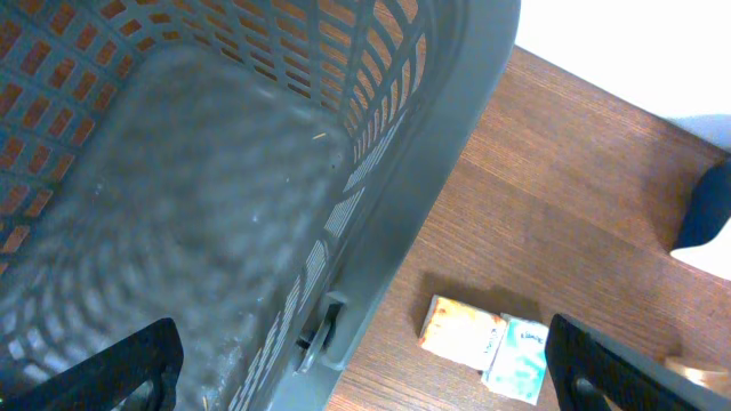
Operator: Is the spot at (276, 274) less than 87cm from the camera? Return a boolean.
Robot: true
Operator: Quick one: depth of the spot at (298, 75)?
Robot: about 33.4cm
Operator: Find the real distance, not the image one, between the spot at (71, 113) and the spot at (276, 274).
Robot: about 23.1cm
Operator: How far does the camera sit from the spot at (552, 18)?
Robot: about 37.7cm
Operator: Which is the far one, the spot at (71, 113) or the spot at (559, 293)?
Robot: the spot at (559, 293)
